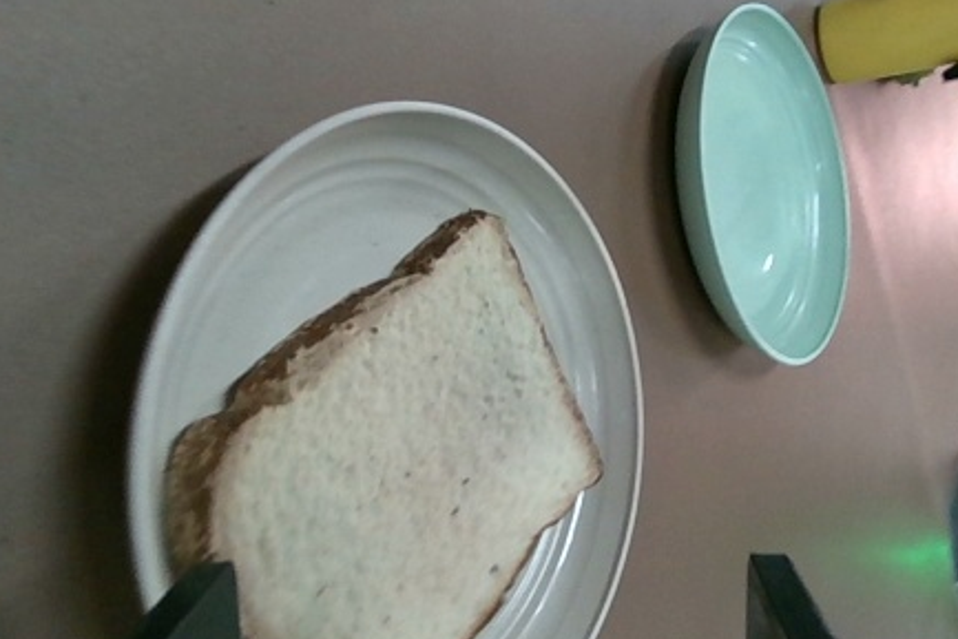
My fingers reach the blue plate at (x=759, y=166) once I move 0.134 m right, 0.083 m up and 0.362 m forward.
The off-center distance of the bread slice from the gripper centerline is 0.039 m left.
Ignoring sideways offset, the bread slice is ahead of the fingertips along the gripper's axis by 0.081 m.
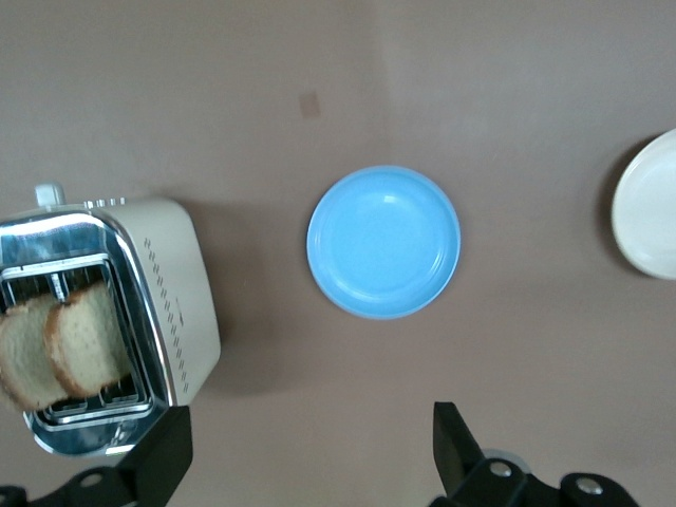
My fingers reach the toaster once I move 0.183 m left, 0.054 m up and 0.227 m forward.
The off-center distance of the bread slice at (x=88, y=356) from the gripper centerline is 0.221 m left.
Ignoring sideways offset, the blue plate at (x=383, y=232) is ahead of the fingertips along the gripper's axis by 0.389 m.
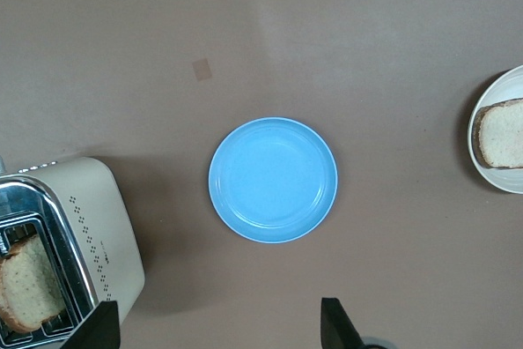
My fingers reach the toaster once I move 0.196 m left, 0.013 m up and 0.230 m forward.
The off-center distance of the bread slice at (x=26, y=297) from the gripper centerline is 0.228 m left.
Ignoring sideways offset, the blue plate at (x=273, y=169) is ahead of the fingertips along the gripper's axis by 0.381 m.
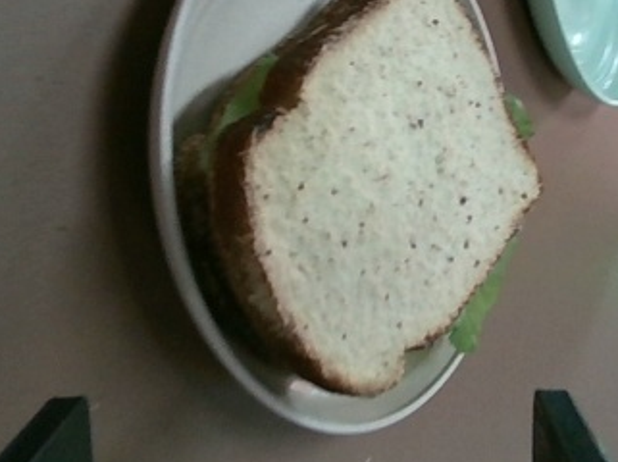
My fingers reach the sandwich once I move 0.009 m right, 0.038 m up and 0.080 m forward.
